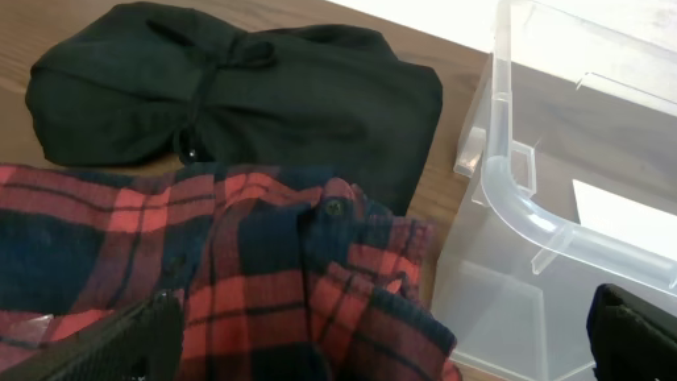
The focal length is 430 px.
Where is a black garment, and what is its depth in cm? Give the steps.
Pixel: (165, 82)
Edges: (32, 70), (434, 128)
Size in the image = √((434 − 32)² + (128 − 70)²) = 406 px
True size ≈ 28.9 cm
Distance = focal length × true size ÷ size in the image = 430 × 28.9 ÷ 406 = 30.6 cm
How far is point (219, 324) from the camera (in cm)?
16.0
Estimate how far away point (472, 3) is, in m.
0.551
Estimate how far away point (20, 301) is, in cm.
17.5
